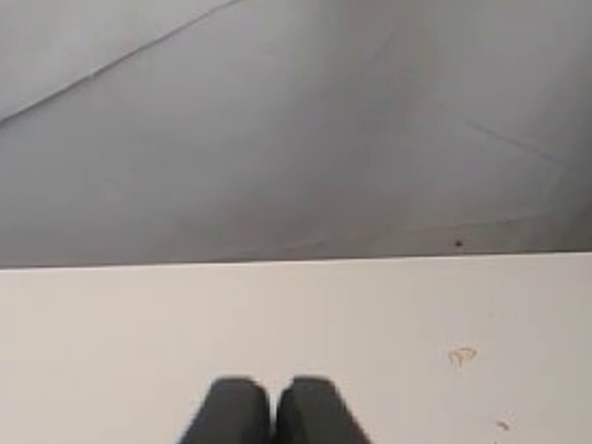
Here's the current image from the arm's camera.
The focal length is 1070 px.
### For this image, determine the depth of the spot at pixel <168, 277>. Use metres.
0.697

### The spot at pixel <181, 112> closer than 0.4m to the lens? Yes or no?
no

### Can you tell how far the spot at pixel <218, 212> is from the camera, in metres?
0.948

